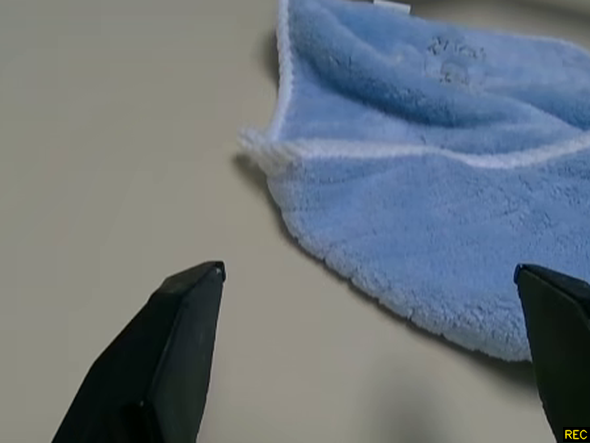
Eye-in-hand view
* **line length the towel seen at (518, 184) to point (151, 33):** 220 mm
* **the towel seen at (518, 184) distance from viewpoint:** 213 mm
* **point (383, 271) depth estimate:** 174 mm
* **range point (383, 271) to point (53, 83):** 196 mm
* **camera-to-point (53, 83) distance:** 266 mm
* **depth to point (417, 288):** 168 mm
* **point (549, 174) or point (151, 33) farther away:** Point (151, 33)
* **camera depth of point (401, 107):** 251 mm
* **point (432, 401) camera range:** 149 mm
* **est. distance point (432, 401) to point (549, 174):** 124 mm
